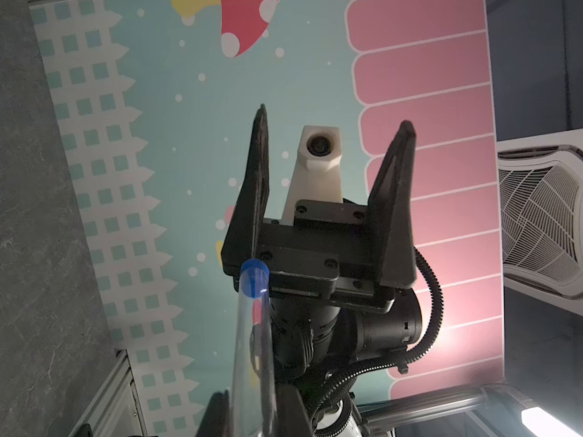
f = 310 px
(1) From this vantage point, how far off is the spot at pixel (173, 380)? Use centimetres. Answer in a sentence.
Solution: Looking through the camera, the spot at pixel (173, 380) is about 71.3 cm away.
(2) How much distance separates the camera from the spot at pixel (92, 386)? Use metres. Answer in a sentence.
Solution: Along the camera's viewing axis, the spot at pixel (92, 386) is 0.524 m out.
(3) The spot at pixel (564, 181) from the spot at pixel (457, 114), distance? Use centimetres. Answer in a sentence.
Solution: The 3D distance between the spot at pixel (564, 181) and the spot at pixel (457, 114) comes to 155.9 cm.
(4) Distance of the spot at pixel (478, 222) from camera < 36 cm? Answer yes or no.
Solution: No
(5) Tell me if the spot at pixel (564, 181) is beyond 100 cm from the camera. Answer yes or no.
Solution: Yes
